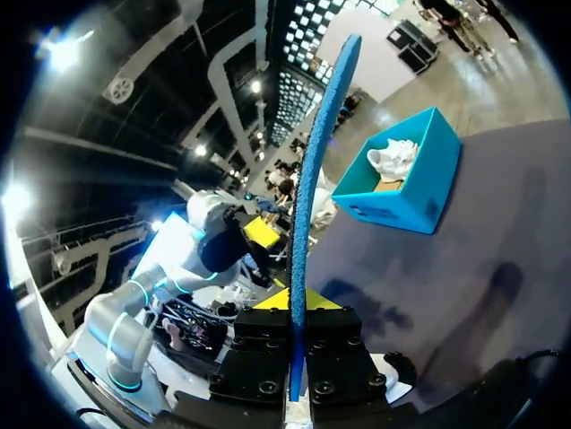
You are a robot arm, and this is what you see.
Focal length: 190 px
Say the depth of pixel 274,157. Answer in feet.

24.0 ft or so.

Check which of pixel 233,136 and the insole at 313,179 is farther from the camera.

The more distant is pixel 233,136.

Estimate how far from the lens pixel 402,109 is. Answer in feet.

9.3 ft.

